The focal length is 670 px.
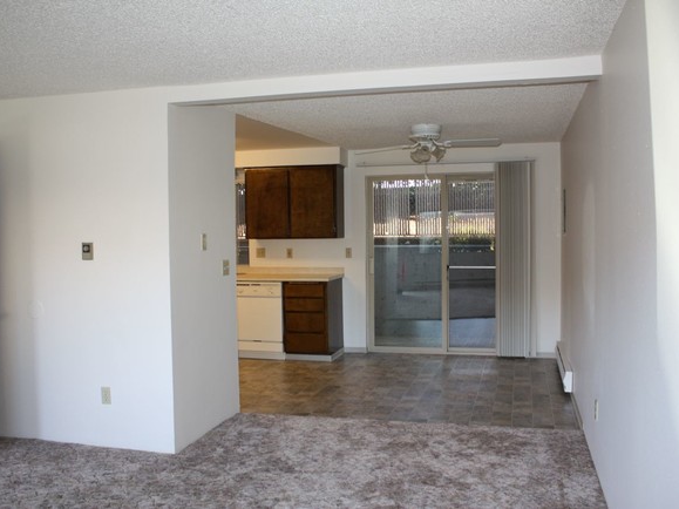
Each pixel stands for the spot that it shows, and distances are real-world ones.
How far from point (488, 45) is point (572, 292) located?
2.73 meters

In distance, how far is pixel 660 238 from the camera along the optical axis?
2.05 metres

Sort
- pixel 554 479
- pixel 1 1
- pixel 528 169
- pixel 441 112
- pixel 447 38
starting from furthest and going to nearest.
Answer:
1. pixel 528 169
2. pixel 441 112
3. pixel 554 479
4. pixel 447 38
5. pixel 1 1

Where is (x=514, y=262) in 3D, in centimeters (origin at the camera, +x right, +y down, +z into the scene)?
(182, 8, 701)

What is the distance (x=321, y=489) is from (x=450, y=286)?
161 inches

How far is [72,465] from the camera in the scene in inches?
154

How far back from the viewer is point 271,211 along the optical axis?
7.44 meters

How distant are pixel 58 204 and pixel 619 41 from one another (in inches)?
131

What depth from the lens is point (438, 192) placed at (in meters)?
7.35

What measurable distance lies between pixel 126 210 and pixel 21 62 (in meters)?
1.04

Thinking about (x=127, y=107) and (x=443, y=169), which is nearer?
(x=127, y=107)

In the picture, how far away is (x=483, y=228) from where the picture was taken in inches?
284

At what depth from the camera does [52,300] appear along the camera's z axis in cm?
430

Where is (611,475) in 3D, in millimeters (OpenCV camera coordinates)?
(1241, 1008, 3071)

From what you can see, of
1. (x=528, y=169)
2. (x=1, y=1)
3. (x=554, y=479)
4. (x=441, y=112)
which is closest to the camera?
(x=1, y=1)

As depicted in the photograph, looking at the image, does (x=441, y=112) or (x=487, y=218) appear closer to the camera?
(x=441, y=112)

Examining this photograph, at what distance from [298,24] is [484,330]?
5.15m

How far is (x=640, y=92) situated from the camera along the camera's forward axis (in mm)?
2316

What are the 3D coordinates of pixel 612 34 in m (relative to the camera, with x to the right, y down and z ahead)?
(1.18, -0.95, 2.90)

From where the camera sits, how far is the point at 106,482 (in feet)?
11.9

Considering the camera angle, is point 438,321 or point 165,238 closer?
point 165,238

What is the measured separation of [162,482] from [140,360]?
31.4 inches

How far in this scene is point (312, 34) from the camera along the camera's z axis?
289cm
